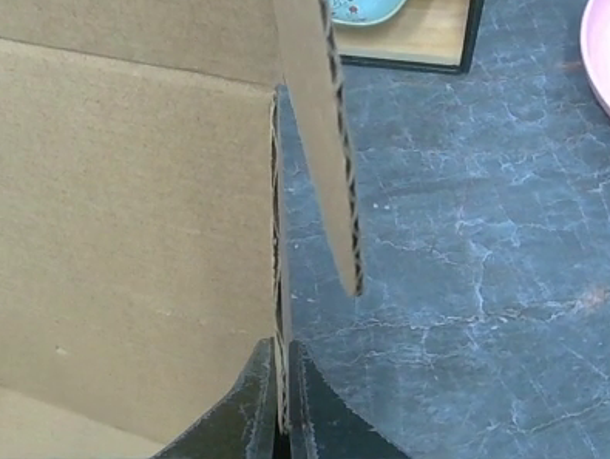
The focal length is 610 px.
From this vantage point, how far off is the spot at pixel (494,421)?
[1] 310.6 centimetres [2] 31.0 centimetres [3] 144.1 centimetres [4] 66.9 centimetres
[2] 31.0 centimetres
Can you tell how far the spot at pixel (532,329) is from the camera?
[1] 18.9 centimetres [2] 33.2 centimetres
[2] 33.2 centimetres
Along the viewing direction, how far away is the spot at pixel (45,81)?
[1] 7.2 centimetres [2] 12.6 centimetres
[2] 12.6 centimetres
